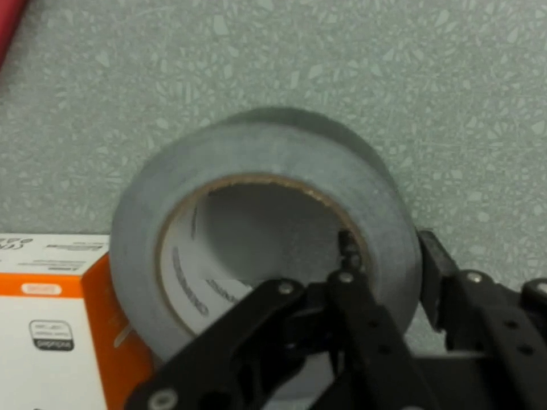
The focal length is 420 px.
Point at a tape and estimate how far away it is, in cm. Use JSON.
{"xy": [238, 204], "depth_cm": 19.8}
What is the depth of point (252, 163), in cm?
13.1
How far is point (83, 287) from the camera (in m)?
0.177
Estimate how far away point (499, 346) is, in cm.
9.0
